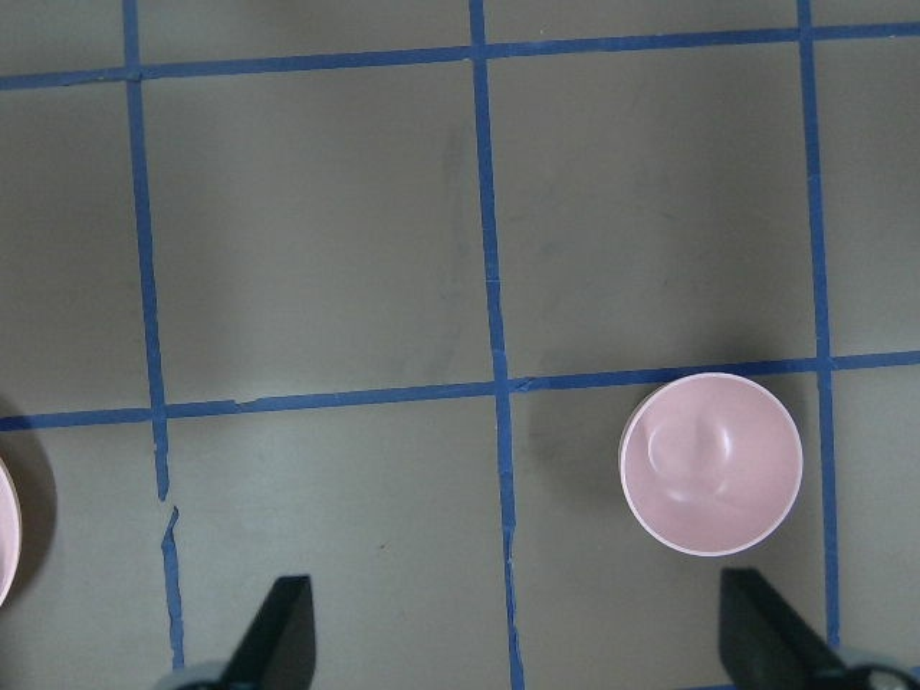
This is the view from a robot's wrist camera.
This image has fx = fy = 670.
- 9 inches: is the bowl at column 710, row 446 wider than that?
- No
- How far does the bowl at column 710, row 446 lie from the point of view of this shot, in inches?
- Estimated at 18.7 inches.
